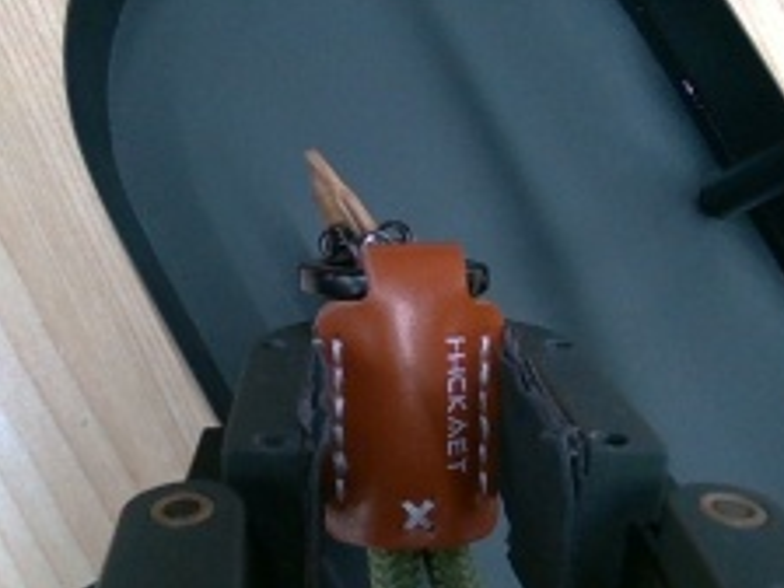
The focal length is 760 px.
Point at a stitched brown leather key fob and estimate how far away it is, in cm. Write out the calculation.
Pixel: (411, 341)
Opposite edges: (409, 246), (409, 547)
Size in the image = 547 - 246 = 301 px
Real size: about 3.4 cm
Distance from the camera = focal length * real size / size in the image = 760 * 3.4 / 301 = 8.6 cm
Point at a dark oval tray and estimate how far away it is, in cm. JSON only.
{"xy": [512, 68], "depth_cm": 21.2}
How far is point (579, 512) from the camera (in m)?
0.07
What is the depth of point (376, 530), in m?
0.09
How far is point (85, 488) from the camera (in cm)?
20.5
